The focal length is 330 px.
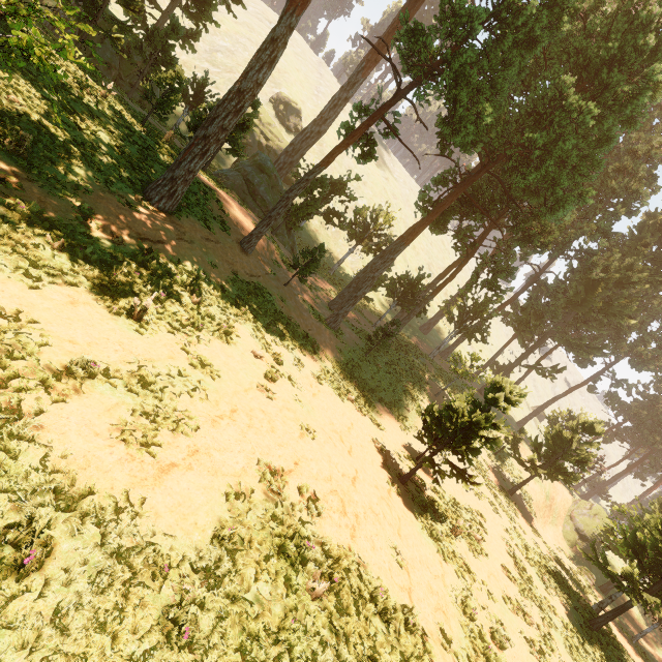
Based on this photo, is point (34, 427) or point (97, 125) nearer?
point (34, 427)

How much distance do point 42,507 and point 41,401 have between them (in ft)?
5.83

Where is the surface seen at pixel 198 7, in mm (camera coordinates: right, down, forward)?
(-10447, -25406, 26016)

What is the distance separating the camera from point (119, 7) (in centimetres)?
3672

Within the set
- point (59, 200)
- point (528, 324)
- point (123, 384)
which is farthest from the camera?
point (528, 324)

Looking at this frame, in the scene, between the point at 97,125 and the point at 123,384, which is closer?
the point at 123,384

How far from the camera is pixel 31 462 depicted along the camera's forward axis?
4410 mm

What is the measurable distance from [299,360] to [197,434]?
8.90 m

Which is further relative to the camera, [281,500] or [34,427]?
[281,500]

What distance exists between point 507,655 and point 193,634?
1088 cm

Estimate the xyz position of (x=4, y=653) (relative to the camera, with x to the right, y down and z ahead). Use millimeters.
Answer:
(-3035, 2996, 3078)

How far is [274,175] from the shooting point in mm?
28766

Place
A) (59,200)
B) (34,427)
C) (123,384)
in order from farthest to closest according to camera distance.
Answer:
(59,200) → (123,384) → (34,427)

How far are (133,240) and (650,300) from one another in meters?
57.4

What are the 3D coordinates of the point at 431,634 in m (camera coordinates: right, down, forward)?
(2.36, 7.10, 7.75)

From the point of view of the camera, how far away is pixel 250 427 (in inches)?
334

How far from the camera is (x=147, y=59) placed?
2283 cm

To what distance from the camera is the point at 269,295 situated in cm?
1814

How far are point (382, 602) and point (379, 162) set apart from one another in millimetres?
81306

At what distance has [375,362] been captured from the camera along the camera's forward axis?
2517 centimetres

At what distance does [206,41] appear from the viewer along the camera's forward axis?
151 ft

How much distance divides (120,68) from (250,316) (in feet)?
78.9

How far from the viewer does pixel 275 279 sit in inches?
817
